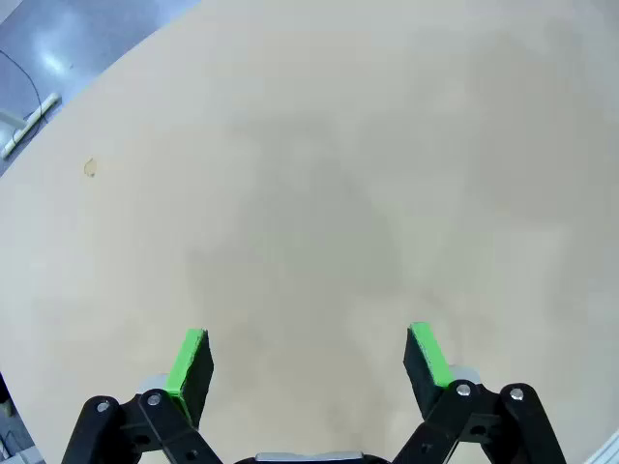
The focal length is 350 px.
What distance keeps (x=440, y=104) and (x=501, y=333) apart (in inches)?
7.32

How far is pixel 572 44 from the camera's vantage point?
25.1 cm

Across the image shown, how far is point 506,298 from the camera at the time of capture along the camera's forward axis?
9.22 inches

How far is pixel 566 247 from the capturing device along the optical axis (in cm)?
23.2

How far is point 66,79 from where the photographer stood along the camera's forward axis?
4.577 ft

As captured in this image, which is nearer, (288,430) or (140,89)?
(288,430)

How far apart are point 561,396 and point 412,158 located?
237 millimetres

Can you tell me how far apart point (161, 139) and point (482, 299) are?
0.293 meters

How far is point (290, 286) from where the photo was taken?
9.97 inches

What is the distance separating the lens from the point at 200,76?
28.6 centimetres

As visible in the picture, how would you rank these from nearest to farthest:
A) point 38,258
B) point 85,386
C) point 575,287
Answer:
point 575,287, point 85,386, point 38,258

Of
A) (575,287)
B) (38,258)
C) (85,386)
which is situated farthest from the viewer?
(38,258)

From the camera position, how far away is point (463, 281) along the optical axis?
0.787 feet

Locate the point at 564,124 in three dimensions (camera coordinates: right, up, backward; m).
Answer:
(0.229, 0.102, -0.243)

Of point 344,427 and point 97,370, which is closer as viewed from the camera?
point 344,427

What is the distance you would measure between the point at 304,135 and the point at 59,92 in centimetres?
184.8

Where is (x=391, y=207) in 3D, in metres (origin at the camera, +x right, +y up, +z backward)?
(0.061, 0.023, -0.252)

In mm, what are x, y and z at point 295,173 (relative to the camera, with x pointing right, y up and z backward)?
(-10, 49, -263)

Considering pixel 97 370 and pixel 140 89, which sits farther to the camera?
pixel 140 89

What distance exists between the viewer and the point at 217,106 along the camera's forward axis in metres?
0.279

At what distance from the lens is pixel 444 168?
25.1 centimetres

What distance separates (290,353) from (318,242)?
3.31 inches

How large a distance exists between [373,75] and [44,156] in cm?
34.8
